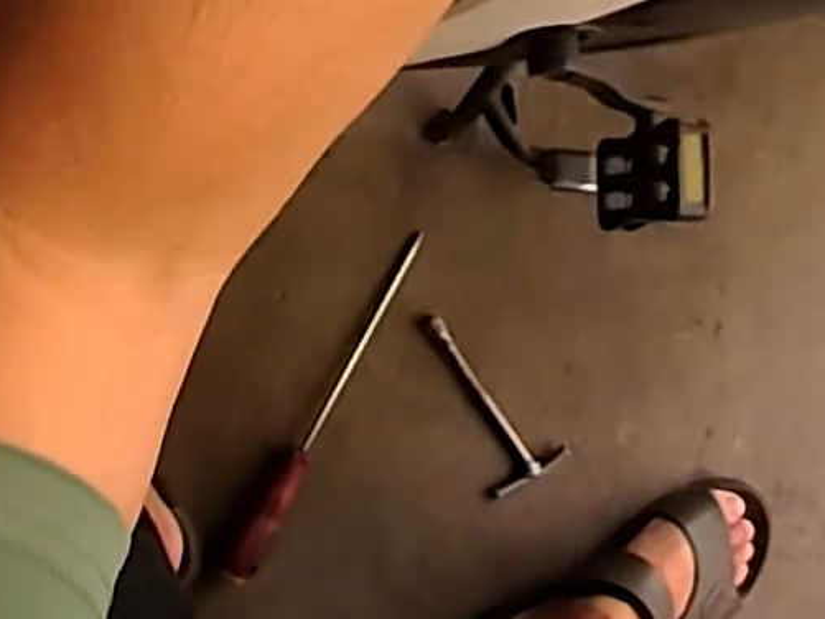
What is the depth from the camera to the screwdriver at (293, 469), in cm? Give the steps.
Opposite edges: (411, 235), (236, 582)
Real size parallel to the image plane ≈ 30.9 cm
Size in the image = √((411 - 236)² + (582 - 235)²) = 389 px
Focal length ≈ 1040 px
Distance from the camera = focal length × real size / size in the image = 1040 × 30.9 / 389 = 82.6 cm
